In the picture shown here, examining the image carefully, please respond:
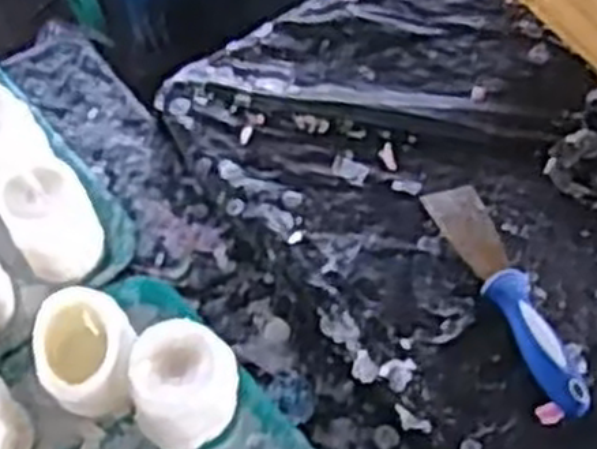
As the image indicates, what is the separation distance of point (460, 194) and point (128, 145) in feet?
0.936

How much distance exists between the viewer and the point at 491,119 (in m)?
0.886

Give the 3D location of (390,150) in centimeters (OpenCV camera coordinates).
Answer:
(7.6, -6.0, 86.8)

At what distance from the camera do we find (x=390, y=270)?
812 millimetres

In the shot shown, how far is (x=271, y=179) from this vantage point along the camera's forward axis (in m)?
0.852

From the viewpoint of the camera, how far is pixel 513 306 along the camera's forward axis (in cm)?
77.4

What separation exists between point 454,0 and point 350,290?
306 mm

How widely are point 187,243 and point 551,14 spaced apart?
14.62 inches

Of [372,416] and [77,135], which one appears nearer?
[372,416]

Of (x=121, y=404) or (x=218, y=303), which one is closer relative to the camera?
(x=121, y=404)

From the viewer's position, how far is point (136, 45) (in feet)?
5.846

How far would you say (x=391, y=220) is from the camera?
835 millimetres

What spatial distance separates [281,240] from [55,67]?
0.288m

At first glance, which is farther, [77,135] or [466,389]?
[77,135]

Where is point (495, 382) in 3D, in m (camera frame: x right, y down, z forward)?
(0.144, 0.115, 0.765)

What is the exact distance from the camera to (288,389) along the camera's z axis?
800 millimetres

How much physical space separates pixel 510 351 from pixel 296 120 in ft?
0.857

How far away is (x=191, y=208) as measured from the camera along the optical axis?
0.891m

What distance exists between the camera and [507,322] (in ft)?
2.529

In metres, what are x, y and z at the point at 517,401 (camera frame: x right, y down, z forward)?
(0.158, 0.129, 0.758)

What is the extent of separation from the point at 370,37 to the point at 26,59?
30.4 centimetres
